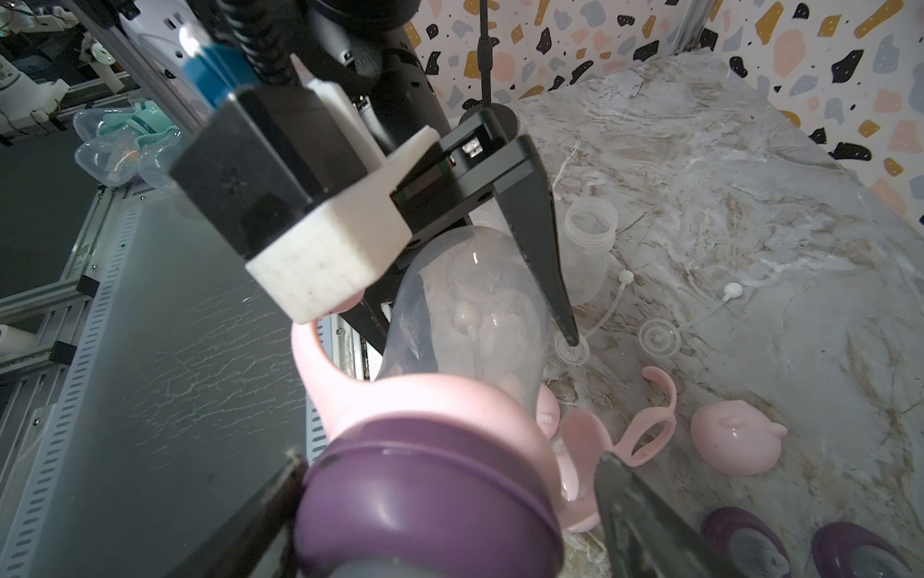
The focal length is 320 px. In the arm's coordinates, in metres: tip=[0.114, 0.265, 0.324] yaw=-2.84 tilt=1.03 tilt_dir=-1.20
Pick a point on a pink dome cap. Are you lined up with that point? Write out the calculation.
Pink dome cap: at (735, 440)
Going straight down, the gripper lands at: (487, 497)
Offset right in the image ≈ 0.245 m
Offset up in the image ≈ 0.045 m
Image right, in the arm's axes = (cos(yaw), sin(yaw)) = (cos(-2.84), sin(-2.84)) = (-0.955, -0.297)
Image up, in the arm's axes = (-sin(yaw), cos(yaw)) = (0.297, -0.955)
Move = offset right · image right + offset up · image up = 0.245 · (-0.955, -0.297) + 0.045 · (0.297, -0.955) = (-0.221, -0.116) m
Target = tip + move = (0.114, 0.265) + (-0.221, -0.116) = (-0.107, 0.149) m
Distance to move = √((-0.221)² + (-0.116)²) = 0.250 m
Lined up (within 0.02 m)? 0.250 ≥ 0.02, so no
